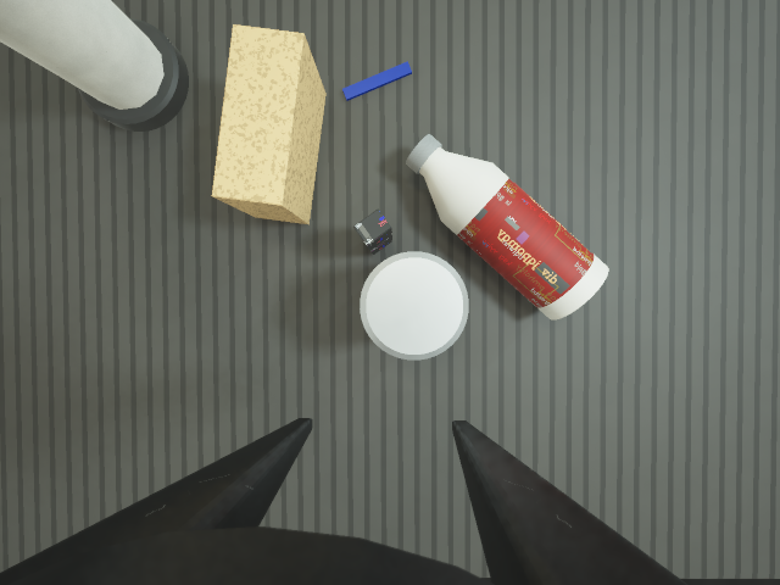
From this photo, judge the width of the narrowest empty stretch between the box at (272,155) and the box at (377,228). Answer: 0.050 m
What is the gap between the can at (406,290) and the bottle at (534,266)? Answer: 0.033 m
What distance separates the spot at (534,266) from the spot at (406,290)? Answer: 0.119 m
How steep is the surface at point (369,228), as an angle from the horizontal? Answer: 0 degrees
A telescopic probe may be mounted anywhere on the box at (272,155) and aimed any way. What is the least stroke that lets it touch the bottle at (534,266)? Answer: 0.079 m
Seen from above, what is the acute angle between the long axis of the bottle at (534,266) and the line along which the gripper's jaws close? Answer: 42 degrees
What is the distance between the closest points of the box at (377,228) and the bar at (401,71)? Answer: 0.116 m
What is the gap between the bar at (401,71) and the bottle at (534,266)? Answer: 0.070 m
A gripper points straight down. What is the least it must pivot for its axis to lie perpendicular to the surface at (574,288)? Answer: 14 degrees
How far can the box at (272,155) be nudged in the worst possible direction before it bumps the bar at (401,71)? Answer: 0.015 m
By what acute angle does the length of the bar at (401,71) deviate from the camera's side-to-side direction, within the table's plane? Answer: 22 degrees
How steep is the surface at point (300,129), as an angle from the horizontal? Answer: 90 degrees
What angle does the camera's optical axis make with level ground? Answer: 89 degrees
